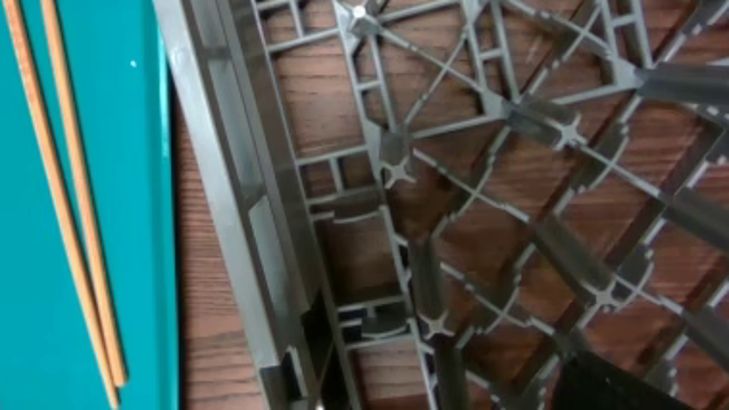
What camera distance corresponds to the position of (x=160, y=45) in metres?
0.28

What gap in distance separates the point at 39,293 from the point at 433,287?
0.21m

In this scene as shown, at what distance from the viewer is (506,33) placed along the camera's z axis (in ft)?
0.88

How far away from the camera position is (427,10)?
27.2 cm

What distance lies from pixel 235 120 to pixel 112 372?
0.18 metres

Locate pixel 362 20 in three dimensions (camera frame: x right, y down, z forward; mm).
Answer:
(-1, -79, 266)

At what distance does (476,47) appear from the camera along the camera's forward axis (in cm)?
26.6

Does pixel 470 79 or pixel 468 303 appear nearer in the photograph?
pixel 470 79

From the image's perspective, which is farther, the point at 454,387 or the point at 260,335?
the point at 454,387

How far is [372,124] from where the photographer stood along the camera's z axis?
10.97 inches

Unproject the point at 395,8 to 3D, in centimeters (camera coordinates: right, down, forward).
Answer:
(1.3, -8.7, 27.5)

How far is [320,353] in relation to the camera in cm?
26.5

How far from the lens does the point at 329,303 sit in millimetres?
292

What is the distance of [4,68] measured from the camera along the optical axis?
29.1 cm

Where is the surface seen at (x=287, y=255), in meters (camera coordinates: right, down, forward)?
(-0.031, 0.019, 0.245)

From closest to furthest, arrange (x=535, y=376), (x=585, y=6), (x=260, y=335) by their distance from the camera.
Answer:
(x=260, y=335)
(x=585, y=6)
(x=535, y=376)

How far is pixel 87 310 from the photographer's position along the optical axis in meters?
0.31

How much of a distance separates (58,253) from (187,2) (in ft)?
0.61

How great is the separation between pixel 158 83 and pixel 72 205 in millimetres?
80

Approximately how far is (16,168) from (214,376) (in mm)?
151

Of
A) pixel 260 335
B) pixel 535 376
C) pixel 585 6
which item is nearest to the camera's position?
pixel 260 335

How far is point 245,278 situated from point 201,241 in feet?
0.37
